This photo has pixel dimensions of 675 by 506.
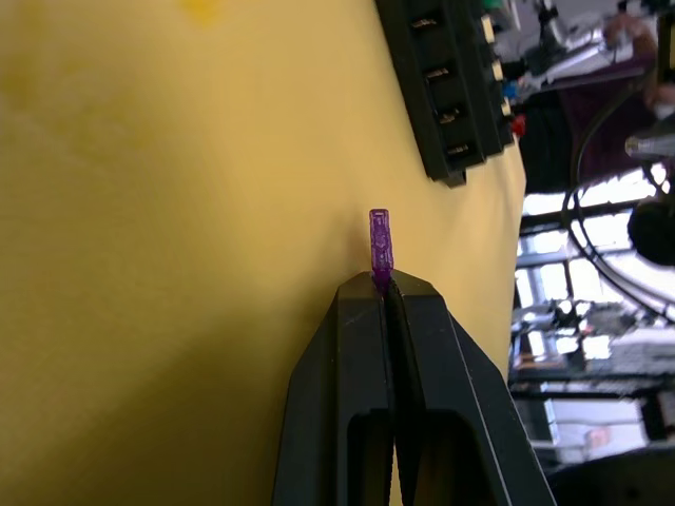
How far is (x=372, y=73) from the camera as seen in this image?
135 mm

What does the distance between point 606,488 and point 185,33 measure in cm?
30.7

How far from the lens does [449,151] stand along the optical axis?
0.530ft

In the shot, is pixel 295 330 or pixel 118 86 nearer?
pixel 118 86

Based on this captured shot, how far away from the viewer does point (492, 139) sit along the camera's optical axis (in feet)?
0.513

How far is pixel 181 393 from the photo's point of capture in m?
0.060

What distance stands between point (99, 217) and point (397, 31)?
5.03 inches

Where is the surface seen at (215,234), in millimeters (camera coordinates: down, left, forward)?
(-2, 20, 68)

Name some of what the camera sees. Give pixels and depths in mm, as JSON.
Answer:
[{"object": "purple fuse", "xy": [380, 244], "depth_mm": 98}]

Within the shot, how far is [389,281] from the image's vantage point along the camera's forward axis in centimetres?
9.2

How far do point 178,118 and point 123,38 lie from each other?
0.012m

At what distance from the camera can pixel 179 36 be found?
0.066m

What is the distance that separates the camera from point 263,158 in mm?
80

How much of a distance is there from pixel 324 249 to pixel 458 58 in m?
0.096

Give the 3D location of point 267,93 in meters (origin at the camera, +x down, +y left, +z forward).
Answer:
(-0.031, 0.014, 0.084)

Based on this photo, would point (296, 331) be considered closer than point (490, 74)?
Yes

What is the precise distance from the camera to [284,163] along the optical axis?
8.6cm

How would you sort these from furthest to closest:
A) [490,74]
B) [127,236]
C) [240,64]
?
[490,74] > [240,64] > [127,236]
